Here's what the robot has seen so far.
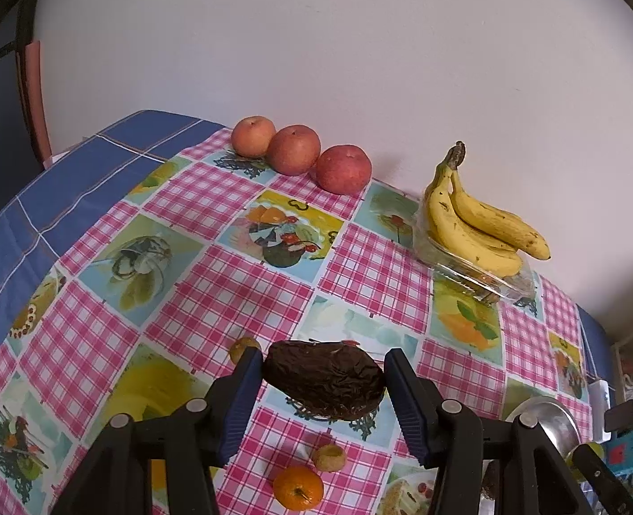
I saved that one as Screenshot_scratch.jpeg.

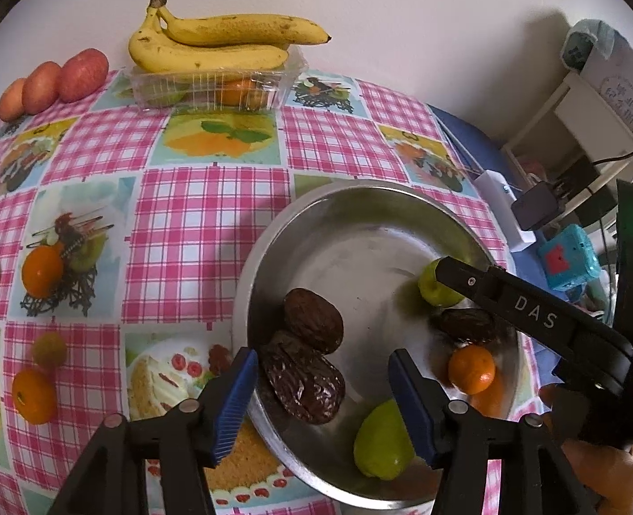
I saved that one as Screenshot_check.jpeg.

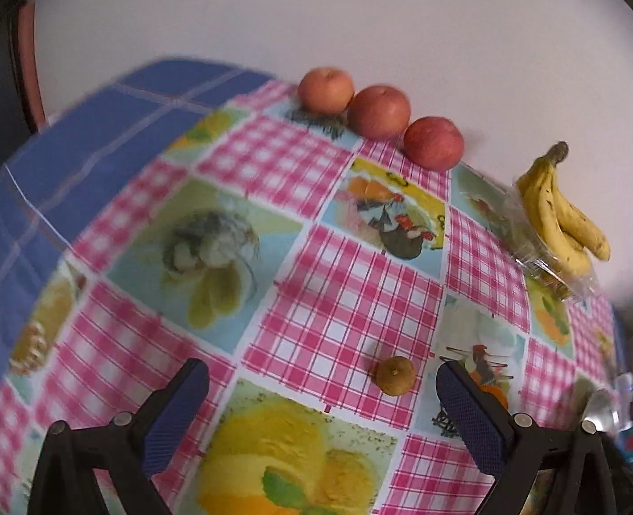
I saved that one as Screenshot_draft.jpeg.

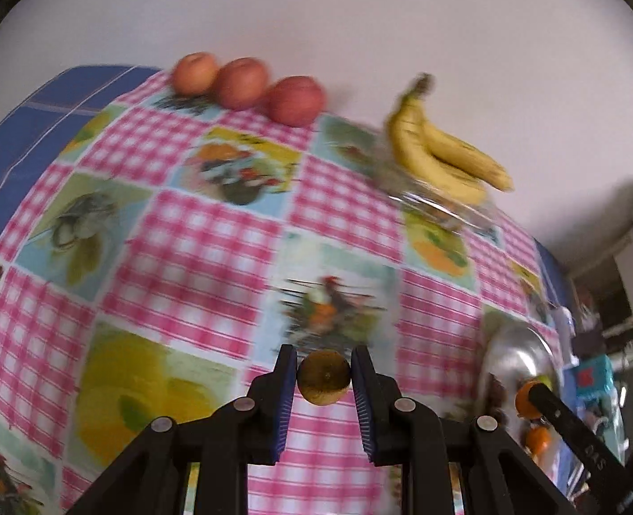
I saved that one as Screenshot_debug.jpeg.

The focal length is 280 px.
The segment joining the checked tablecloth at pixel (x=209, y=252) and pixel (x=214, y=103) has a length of 24 cm.
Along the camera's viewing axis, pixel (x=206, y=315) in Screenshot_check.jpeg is 16 cm out.
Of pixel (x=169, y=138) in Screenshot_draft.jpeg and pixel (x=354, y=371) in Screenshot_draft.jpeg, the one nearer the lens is pixel (x=354, y=371) in Screenshot_draft.jpeg.
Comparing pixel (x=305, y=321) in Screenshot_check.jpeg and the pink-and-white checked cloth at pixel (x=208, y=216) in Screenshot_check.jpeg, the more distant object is the pink-and-white checked cloth at pixel (x=208, y=216) in Screenshot_check.jpeg.
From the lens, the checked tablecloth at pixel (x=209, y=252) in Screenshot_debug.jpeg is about 21 cm away.
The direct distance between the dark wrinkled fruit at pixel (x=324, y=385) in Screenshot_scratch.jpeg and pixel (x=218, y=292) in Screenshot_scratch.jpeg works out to 18 cm.
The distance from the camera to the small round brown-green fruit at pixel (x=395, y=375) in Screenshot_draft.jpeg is 15 cm.
